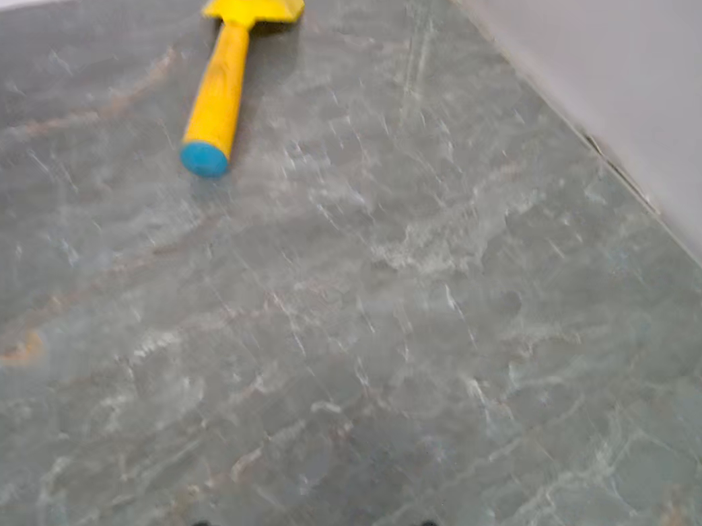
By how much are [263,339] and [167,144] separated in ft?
0.443

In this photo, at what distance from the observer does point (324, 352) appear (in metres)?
0.189

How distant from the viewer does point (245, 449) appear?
16.3 cm

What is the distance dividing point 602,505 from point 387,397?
8.1 cm

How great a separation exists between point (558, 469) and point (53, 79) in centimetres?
35.1

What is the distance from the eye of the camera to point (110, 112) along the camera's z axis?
273 millimetres

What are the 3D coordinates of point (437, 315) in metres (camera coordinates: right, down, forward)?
(0.037, 0.022, 0.203)

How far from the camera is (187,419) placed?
6.60 inches

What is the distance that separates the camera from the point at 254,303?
0.200 meters

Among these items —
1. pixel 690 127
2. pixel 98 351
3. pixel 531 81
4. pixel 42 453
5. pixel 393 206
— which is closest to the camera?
pixel 42 453

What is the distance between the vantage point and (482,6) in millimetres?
395

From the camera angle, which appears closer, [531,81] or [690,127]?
[690,127]

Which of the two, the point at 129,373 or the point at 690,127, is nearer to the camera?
the point at 129,373

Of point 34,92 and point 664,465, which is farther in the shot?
point 34,92

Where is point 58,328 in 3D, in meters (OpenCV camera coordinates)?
(-0.129, 0.027, 0.186)

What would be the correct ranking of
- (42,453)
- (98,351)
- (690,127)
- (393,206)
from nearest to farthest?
(42,453) → (98,351) → (393,206) → (690,127)

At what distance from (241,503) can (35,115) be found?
0.835 feet

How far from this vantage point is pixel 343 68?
309 millimetres

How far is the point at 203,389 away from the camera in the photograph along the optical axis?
0.175 meters

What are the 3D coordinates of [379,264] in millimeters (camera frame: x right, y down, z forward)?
(12, 1, 217)

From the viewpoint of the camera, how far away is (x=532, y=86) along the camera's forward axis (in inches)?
12.11

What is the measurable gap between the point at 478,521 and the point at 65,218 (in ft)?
0.749

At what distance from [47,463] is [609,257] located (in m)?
0.256
